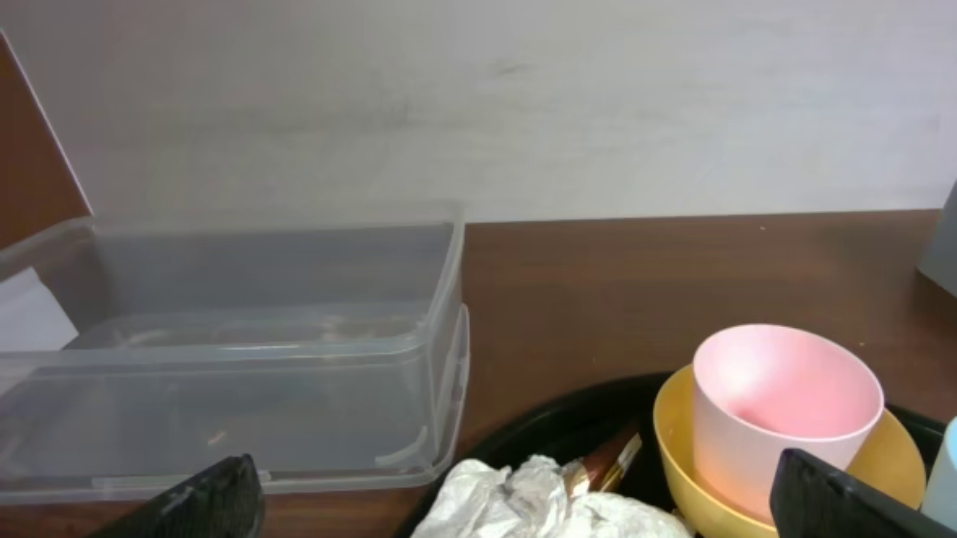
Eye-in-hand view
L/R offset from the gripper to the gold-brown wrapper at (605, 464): 4.4 centimeters right
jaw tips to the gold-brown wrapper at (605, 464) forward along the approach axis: 13.3 centimeters
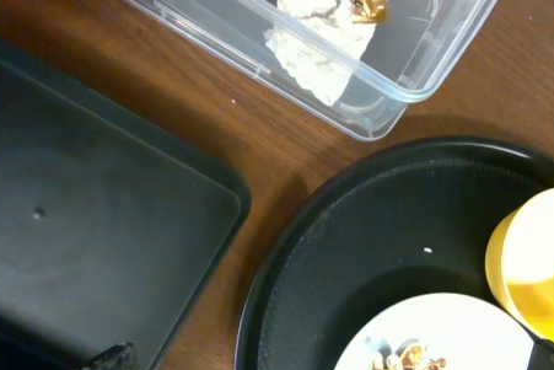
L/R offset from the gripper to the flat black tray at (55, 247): 20.4 centimeters left
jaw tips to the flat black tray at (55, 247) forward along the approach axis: 17.8 centimeters
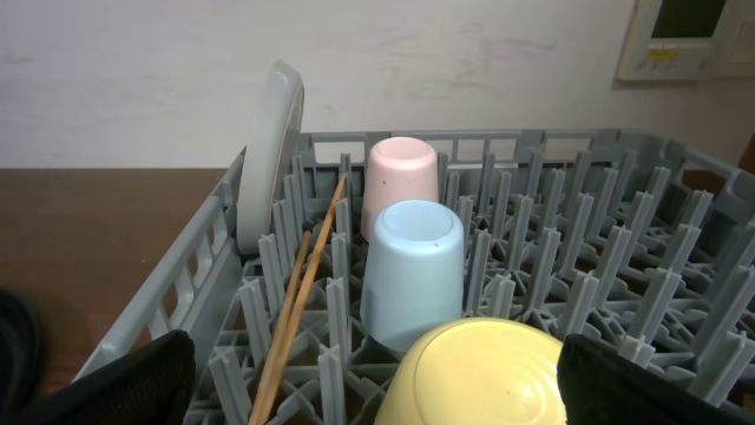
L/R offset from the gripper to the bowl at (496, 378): 5.4 centimeters right
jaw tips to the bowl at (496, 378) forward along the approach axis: 5.2 centimeters
